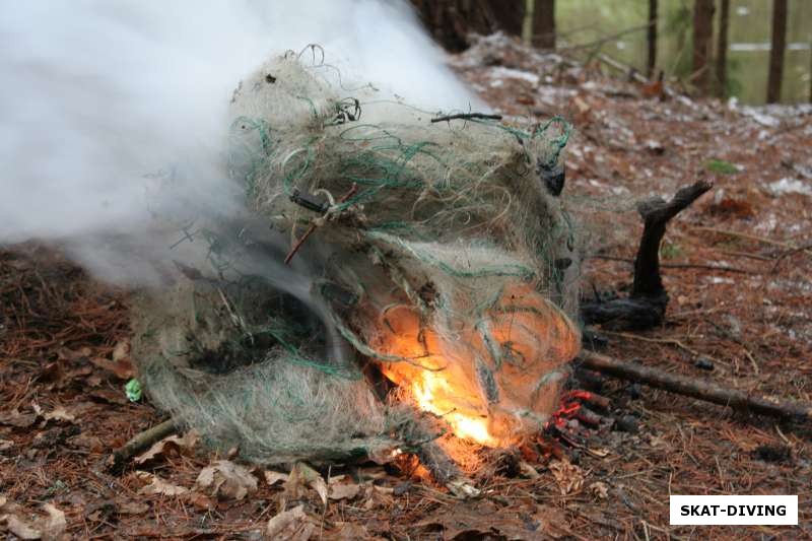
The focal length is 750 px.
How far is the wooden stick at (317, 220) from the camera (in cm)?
241.2
